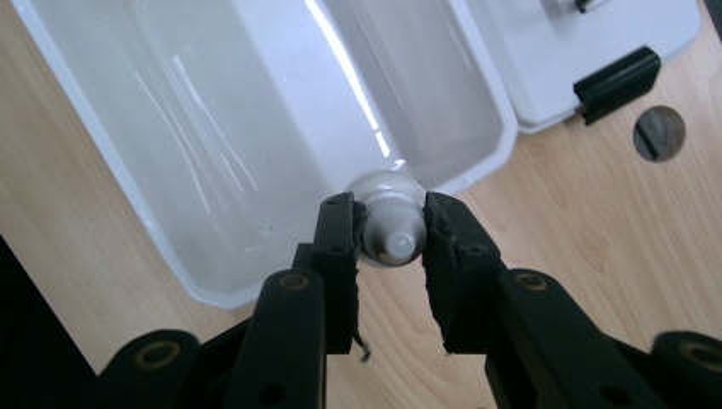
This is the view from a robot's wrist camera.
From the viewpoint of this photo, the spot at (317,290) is 7.0 centimetres away.
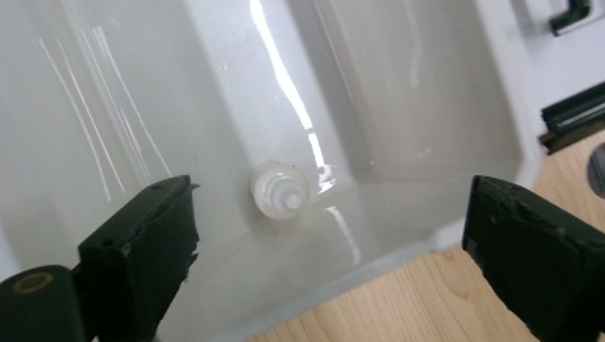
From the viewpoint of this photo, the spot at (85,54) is 21.0 centimetres away.
